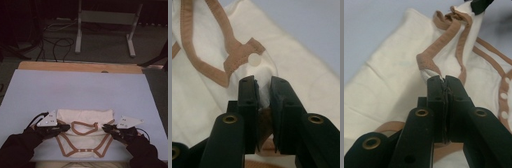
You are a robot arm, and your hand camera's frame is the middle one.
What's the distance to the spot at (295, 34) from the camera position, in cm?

Approx. 26.4 centimeters.

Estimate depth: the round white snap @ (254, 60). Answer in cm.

Approx. 10.2 centimeters.

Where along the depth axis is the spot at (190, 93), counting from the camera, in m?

Approx. 0.189 meters.

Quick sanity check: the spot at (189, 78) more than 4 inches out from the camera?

Yes.

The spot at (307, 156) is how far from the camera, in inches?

Approx. 2.6 inches.

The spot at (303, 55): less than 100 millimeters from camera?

No.

